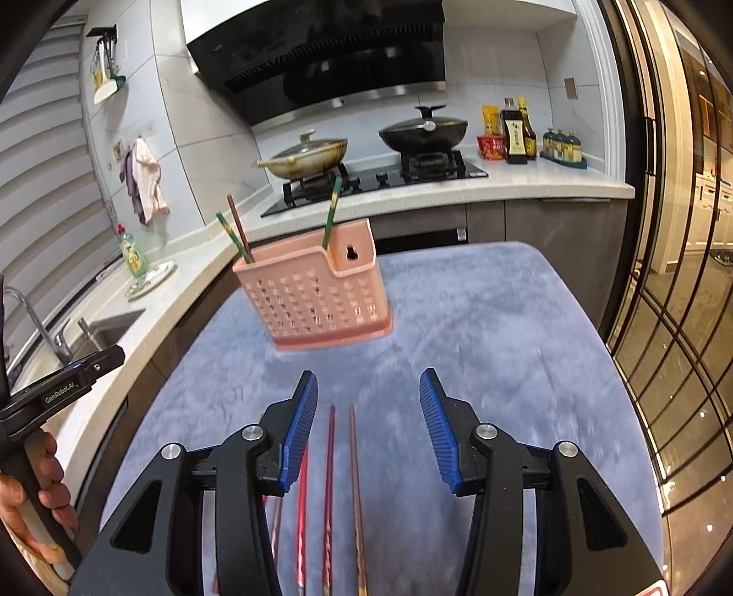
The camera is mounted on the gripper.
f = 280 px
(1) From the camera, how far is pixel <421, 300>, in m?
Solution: About 0.430 m.
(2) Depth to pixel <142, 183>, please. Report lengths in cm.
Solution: About 65.4 cm.
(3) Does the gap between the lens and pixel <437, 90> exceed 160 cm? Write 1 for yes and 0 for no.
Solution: 0
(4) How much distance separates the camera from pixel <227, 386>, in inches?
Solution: About 14.8 in.
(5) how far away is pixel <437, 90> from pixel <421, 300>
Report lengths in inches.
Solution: About 43.1 in.
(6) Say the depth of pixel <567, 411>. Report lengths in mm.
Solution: About 222 mm.
